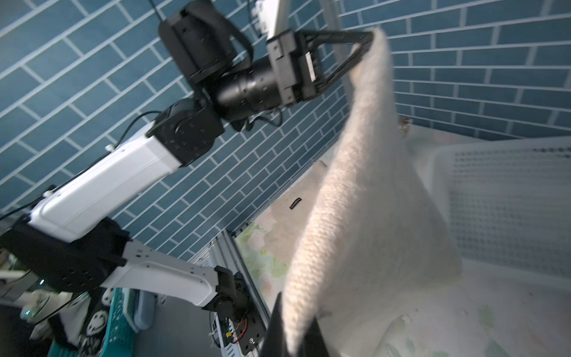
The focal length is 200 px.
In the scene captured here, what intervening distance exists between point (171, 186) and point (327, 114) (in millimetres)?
614

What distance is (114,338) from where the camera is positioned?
57.6 cm

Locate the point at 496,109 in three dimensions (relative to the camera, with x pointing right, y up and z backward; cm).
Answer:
(51.8, 17.0, -49.4)

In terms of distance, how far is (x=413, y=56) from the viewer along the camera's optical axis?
580 mm

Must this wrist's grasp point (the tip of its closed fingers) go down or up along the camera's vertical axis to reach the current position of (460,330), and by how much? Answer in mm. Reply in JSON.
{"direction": "down", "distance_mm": 189}

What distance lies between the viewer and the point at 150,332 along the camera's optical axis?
2.079ft

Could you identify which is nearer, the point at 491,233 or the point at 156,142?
the point at 156,142

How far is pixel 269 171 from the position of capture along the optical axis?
0.778m

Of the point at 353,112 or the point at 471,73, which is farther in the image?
the point at 471,73

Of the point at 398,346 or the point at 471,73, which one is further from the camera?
the point at 471,73

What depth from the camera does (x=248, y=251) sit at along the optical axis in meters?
0.667

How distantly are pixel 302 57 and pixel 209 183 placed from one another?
55.2 cm

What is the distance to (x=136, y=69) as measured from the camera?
1.535 feet

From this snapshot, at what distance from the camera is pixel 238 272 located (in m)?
0.623

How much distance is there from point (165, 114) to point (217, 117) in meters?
0.062

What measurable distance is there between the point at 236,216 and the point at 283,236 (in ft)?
0.777

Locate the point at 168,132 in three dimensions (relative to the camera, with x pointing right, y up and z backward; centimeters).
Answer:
(-14.1, 5.6, -23.9)

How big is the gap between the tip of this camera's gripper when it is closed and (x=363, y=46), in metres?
0.221

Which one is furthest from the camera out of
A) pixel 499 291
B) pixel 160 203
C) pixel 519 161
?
pixel 160 203

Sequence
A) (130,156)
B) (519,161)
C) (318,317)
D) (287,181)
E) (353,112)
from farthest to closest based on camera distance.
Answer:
(287,181) → (519,161) → (130,156) → (353,112) → (318,317)

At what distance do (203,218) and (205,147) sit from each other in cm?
52.2

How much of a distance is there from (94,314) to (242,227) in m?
0.502

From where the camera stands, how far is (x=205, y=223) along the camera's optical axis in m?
0.731

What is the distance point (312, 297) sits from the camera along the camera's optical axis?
68 mm

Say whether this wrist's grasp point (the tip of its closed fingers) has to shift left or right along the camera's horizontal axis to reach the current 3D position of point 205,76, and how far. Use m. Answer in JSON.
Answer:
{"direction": "left", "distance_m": 0.093}

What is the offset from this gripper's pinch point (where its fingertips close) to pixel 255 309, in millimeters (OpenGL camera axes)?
(-83, -256, -429)

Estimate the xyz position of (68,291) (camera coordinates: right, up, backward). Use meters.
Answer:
(-0.292, -0.134, -0.267)
